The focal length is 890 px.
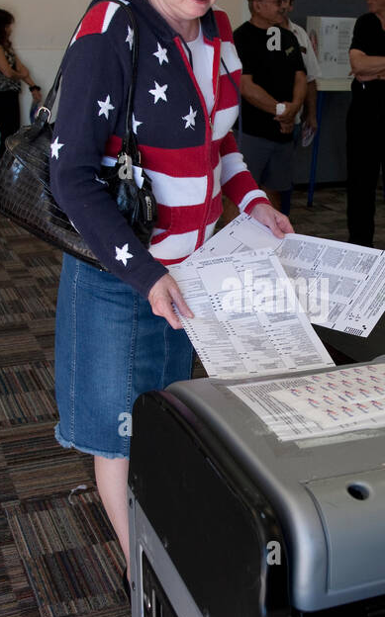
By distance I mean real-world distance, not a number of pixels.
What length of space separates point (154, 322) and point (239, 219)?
0.25m

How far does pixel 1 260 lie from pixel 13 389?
1863 mm

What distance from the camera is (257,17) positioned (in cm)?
450

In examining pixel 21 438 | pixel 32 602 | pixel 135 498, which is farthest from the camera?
pixel 21 438

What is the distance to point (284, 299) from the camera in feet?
4.15

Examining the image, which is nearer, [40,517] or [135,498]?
[135,498]

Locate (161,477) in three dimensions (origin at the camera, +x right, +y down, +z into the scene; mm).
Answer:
(-34, 191, 1007)

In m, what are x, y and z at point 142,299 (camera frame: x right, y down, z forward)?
(-0.08, -0.01, 1.52)

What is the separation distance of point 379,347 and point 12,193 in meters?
0.68

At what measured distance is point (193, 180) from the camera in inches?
58.6

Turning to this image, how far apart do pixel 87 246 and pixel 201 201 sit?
0.70 feet

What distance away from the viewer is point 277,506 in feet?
2.49

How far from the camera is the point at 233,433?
866mm

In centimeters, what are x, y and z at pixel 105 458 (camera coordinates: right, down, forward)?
(-16, 28, 165)

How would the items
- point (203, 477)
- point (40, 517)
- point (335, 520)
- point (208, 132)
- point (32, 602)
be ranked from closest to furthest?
point (335, 520) < point (203, 477) < point (208, 132) < point (32, 602) < point (40, 517)

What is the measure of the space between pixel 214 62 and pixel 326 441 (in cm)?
87

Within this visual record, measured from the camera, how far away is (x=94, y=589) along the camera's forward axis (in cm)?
220

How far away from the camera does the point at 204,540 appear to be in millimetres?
878

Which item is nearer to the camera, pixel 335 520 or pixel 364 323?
pixel 335 520

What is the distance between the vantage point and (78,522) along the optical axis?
8.25ft

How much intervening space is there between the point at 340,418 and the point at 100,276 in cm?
72

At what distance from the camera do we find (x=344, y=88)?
6656mm

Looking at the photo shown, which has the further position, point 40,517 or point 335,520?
point 40,517
